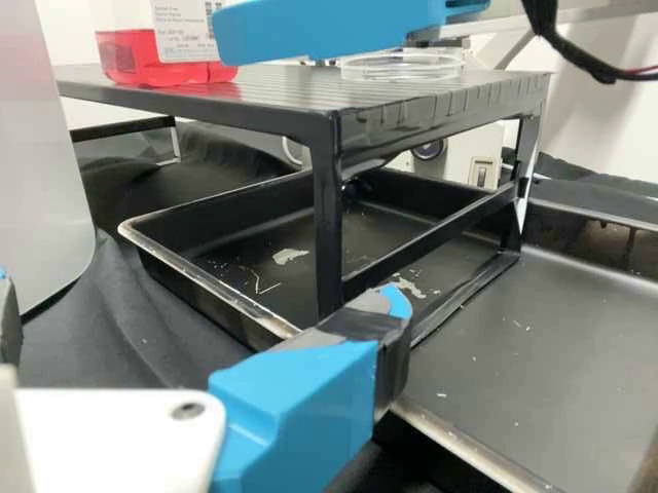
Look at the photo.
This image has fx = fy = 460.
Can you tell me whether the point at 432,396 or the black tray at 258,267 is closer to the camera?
point at 432,396

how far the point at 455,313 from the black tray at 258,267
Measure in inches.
6.6

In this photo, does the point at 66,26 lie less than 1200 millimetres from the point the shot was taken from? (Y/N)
Y

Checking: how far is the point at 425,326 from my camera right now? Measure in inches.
11.8

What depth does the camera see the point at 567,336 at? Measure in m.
0.298

